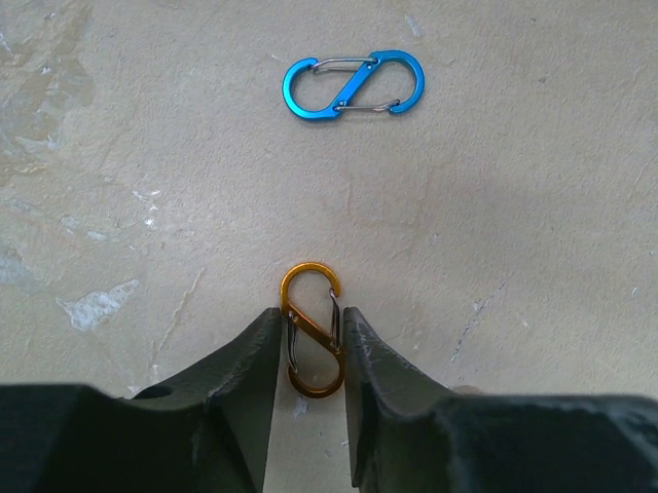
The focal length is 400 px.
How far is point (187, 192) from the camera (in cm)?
14.9
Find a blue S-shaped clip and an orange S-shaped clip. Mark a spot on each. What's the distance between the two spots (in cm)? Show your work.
Blue S-shaped clip: pixel (371, 62), depth ≈ 14.4 cm
Orange S-shaped clip: pixel (298, 320), depth ≈ 15.2 cm
Difference across the image ≈ 9.9 cm
Depth difference = 15.2 - 14.4 = 0.8 cm
Total distance = sqrt(difference across the image^2 + depth difference^2) = sqrt(9.9^2 + 0.8^2) = 9.9 cm
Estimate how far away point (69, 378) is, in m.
0.15
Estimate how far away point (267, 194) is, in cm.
15.0
